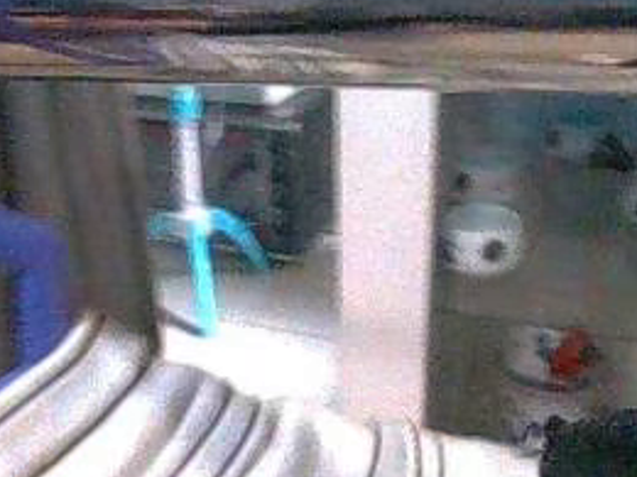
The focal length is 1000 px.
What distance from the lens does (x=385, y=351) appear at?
794mm

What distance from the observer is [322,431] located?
17.5 cm

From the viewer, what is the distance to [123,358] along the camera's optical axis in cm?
15.3

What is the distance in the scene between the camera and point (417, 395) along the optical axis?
801 millimetres

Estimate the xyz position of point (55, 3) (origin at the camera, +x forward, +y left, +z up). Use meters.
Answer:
(0.135, 0.036, 0.032)

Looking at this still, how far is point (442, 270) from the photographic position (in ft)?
2.58

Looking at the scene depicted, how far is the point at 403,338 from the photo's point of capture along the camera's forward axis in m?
0.79

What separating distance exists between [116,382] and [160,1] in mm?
58

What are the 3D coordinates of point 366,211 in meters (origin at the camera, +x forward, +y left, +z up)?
(0.757, -0.032, 0.019)

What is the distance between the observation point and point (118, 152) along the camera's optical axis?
107.4cm

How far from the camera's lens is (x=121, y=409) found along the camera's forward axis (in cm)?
15.2

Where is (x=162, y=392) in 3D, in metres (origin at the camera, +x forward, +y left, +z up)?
(0.156, 0.025, -0.025)

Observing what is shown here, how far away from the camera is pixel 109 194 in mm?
1078
